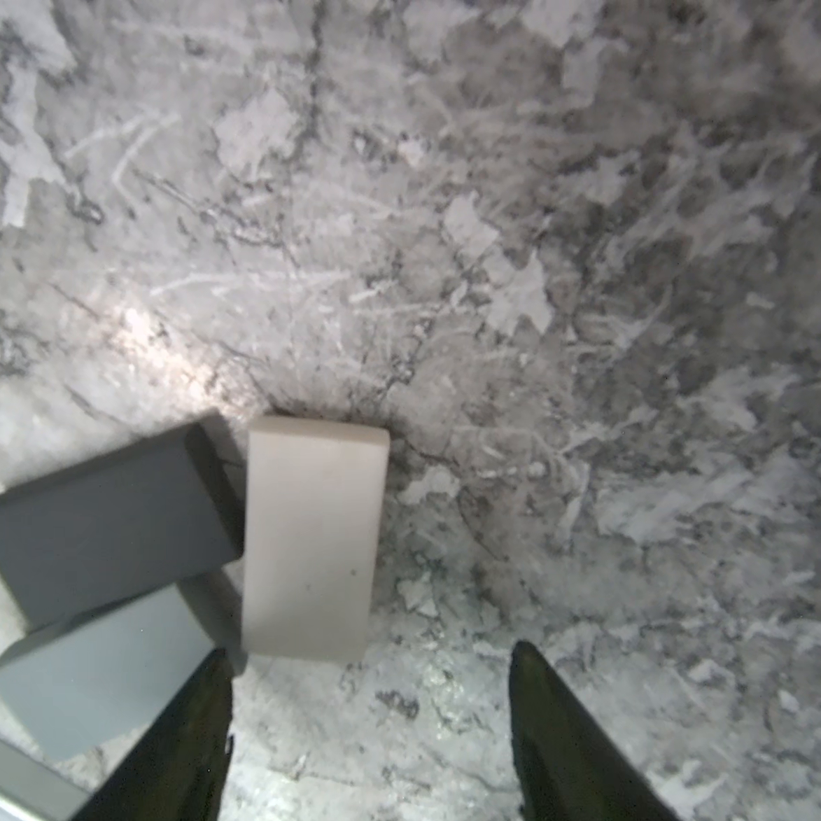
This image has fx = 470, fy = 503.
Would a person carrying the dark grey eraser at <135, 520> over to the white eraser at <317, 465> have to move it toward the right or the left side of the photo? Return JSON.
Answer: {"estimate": "right"}
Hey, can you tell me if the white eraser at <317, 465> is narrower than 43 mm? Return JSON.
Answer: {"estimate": true}
